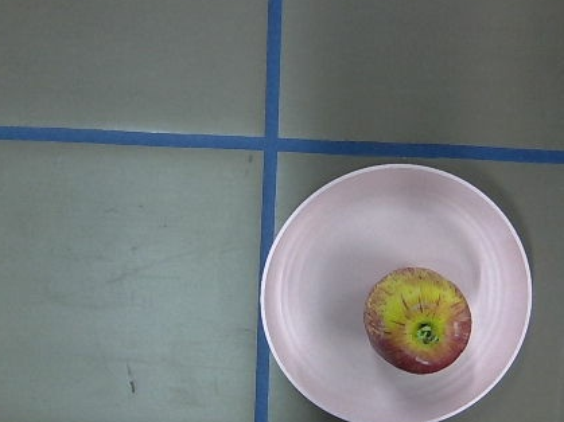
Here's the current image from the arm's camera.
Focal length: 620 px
[request] What's the camera depth reading for pixel <84, 47>, in metres? Answer in JSON.
[reply] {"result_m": 0.470}
[request] Estimate how far from the lens pixel <207, 98> is. (Unit: metres) Answer in JSON.
[reply] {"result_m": 0.470}
[request] Under 0.3 m from the camera, pixel <49, 2>? Answer in JSON.
[reply] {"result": false}
